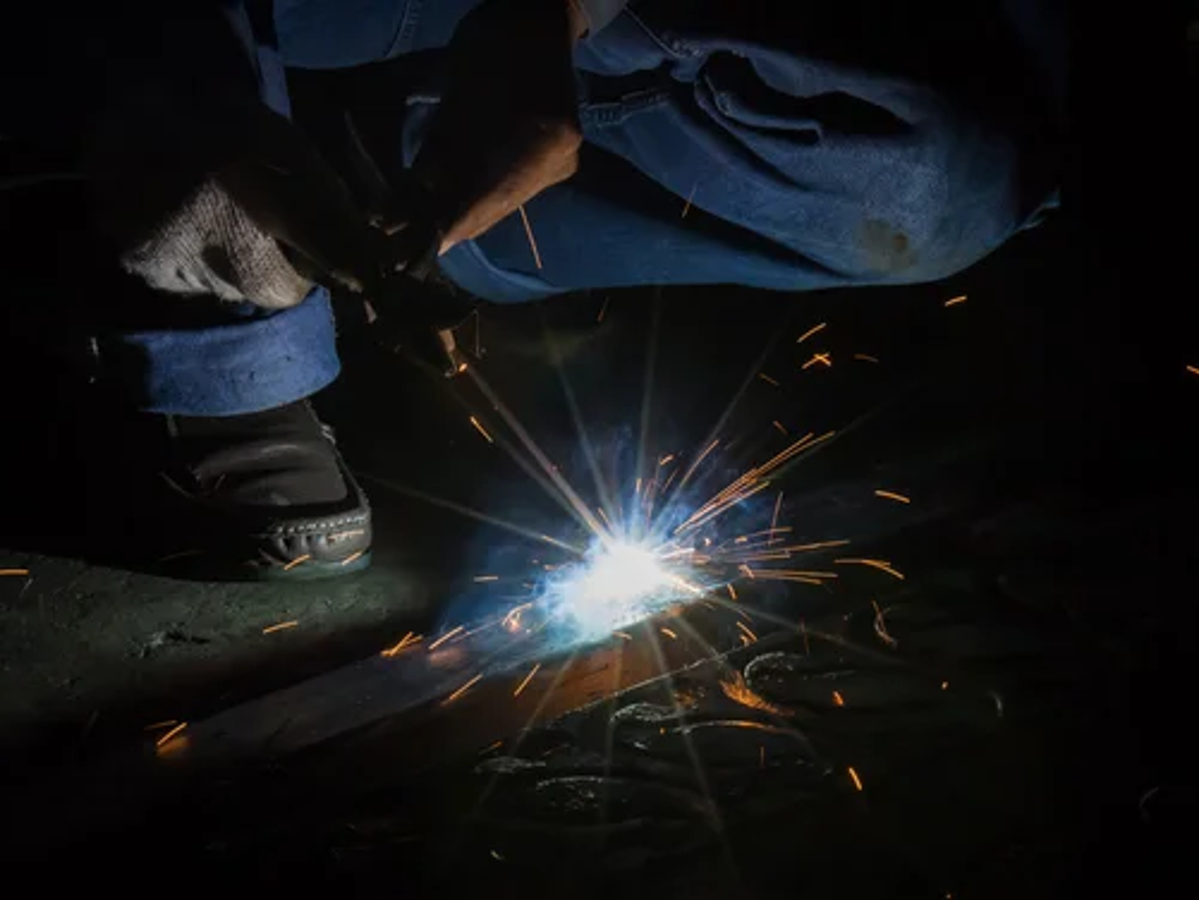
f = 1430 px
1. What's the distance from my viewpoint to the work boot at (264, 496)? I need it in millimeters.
I'd estimate 1054 millimeters.
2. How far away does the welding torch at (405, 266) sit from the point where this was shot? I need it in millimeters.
It's 831 millimeters away.
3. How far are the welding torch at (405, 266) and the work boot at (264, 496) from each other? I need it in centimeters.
approx 29.2 centimeters
